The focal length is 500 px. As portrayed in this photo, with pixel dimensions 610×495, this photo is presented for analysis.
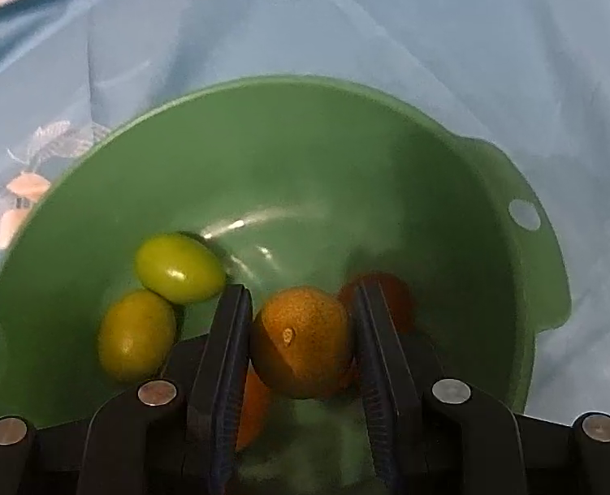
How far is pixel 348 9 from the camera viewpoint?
0.327 metres

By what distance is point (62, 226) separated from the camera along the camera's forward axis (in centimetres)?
20.8

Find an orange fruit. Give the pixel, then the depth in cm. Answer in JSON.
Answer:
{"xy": [302, 344], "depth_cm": 11.2}

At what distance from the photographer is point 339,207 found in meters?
0.226

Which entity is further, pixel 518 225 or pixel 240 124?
pixel 240 124

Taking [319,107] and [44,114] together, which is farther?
[44,114]

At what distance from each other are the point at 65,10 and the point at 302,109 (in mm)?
415

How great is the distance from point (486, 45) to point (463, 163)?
174mm

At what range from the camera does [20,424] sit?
2.81 inches

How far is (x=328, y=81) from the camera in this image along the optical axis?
182 millimetres

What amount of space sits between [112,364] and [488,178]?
0.563 feet

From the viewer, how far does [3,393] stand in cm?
17.2

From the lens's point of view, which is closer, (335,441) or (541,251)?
(541,251)

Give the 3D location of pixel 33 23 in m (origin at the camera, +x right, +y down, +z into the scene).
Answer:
(-0.299, -0.233, 0.446)

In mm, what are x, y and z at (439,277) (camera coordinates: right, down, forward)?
(53, 13, 193)

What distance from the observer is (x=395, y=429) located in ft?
0.257

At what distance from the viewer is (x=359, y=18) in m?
0.320

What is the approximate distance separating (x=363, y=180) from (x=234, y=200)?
0.216ft
